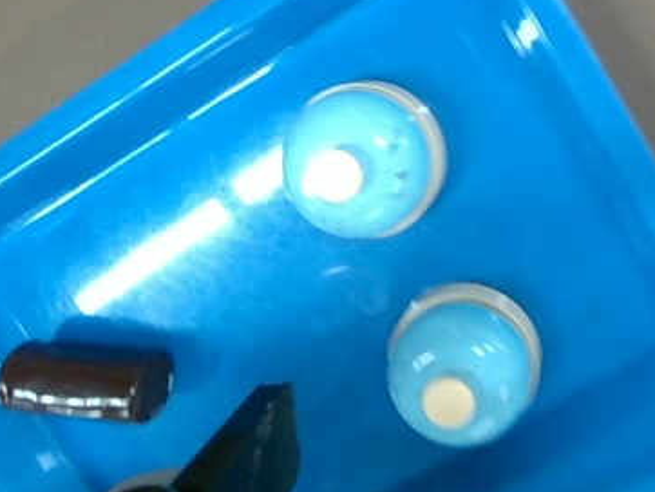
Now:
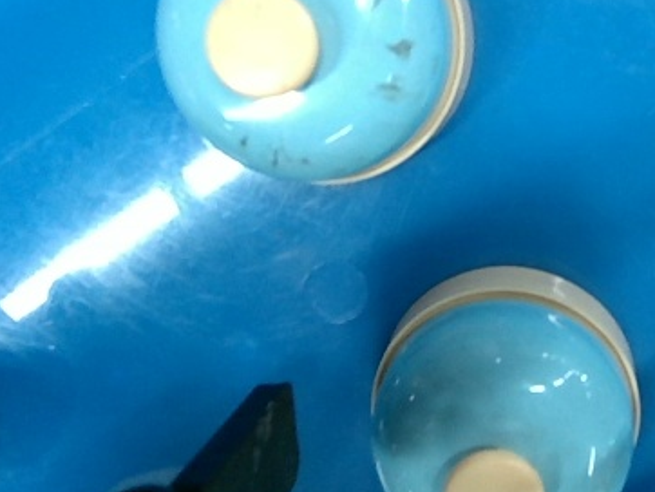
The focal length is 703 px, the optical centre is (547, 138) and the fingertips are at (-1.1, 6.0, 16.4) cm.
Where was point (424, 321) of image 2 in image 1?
[417, 313]
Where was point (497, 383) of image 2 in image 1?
[452, 345]
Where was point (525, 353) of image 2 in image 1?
[469, 329]
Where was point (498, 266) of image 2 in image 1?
[459, 282]
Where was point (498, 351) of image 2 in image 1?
[454, 328]
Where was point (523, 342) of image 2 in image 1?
[468, 324]
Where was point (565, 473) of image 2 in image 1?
[486, 393]
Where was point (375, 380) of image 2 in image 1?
[389, 345]
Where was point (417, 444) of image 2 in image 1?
[410, 377]
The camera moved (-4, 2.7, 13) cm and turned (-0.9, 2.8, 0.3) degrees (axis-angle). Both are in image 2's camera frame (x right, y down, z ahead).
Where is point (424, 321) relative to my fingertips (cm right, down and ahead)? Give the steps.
Same point in image 1: (417, 313)
Lens distortion: small
Without the rotation = (417, 313) rotated by (0.9, -2.8, -0.3) degrees = (383, 304)
Shift in x = 383 − 424 = -41 px
Pixels from centre = 383 − 547 = -164 px
Depth = (focal length × move right − pixels from centre × move ahead) / shift = (703 × (-4) − (-164) × 13) / (-41) = (-2812 − (-2132)) / (-41) = -680 / (-41) = 16.6 cm
Right of the camera = (x − centre x) × depth / focal length = (424 − 547) × 16.6 / 703 = -2.9 cm
Down from the camera = (y − centre y) × depth / focal length = (321 − 138) × 16.6 / 703 = 4.3 cm
Offset = (right, down, depth) − fingertips = (-2.9, 4.3, 16.6) − (-1.1, 6.0, 16.4) = (-1.8, -1.7, 0.2) cm
Would the fingertips close on that exact spot? maybe
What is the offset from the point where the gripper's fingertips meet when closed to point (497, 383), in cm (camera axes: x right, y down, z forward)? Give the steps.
Same point in image 1: (452, 345)
Lens distortion: small
Without the rotation = (452, 345) rotated by (0.9, -2.8, -0.3) degrees = (418, 335)
Shift in x = 418 − 497 = -79 px
Pixels from centre = 418 − 547 = -129 px
Depth = (focal length × move right − pixels from centre × move ahead) / shift = (703 × (-4) − (-129) × 13) / (-79) = (-2812 − (-1677)) / (-79) = -1135 / (-79) = 14.4 cm
Right of the camera = (x − centre x) × depth / focal length = (497 − 547) × 14.4 / 703 = -1.0 cm
Down from the camera = (y − centre y) × depth / focal length = (383 − 138) × 14.4 / 703 = 5.0 cm
Offset = (right, down, depth) − fingertips = (-1.0, 5.0, 14.4) − (-1.1, 6.0, 16.4) = (0.1, -1.0, -2.0) cm
Would the fingertips close on that exact spot? maybe
